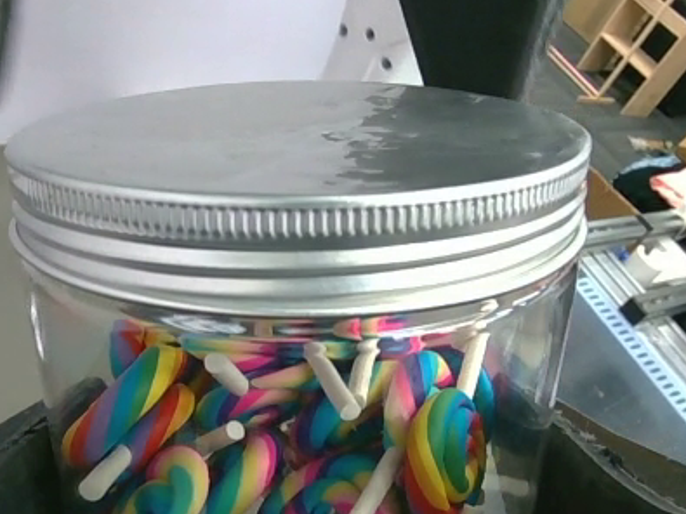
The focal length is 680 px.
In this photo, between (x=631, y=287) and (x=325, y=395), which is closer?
(x=325, y=395)

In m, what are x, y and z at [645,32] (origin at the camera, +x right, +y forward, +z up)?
(1.552, 3.689, 1.155)

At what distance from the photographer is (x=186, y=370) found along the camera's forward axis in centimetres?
7.5

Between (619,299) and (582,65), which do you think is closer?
(619,299)

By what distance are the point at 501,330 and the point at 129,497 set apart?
0.168 ft

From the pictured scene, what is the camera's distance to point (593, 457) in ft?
0.320

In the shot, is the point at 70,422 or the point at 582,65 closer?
the point at 70,422

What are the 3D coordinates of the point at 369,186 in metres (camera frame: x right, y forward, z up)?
(0.002, 0.067, 0.007)

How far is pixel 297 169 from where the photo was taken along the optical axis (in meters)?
0.074

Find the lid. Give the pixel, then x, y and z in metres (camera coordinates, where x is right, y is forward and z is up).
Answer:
(299, 167), at (-0.005, 0.075, 0.010)

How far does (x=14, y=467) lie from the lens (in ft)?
0.310

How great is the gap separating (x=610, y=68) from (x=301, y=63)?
3478 millimetres

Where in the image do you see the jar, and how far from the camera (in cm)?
[303, 462], 7.9 cm

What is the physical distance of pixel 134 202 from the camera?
6.6 cm

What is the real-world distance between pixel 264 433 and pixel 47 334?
0.106 feet

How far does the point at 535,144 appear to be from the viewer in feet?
0.286

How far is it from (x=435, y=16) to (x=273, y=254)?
0.099 metres

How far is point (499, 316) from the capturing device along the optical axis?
79mm

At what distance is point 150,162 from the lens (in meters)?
0.075
